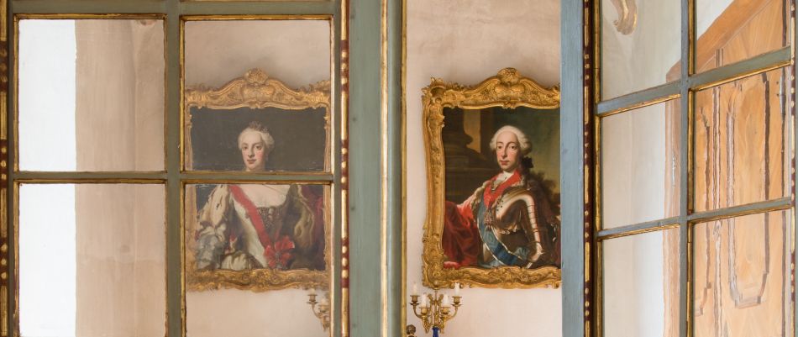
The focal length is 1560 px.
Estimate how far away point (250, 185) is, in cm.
449.5
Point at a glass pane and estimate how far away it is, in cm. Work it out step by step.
Location: (91, 95)
Endpoints: (86, 171), (93, 19)
Size in the image = √((93 − 86)² + (171 − 19)²) = 152 px
Real size ≈ 43.5 cm
Distance from the camera = focal length × real size ÷ size in the image = 1560 × 43.5 ÷ 152 = 446.4 cm
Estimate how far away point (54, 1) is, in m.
4.51
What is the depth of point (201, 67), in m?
4.50
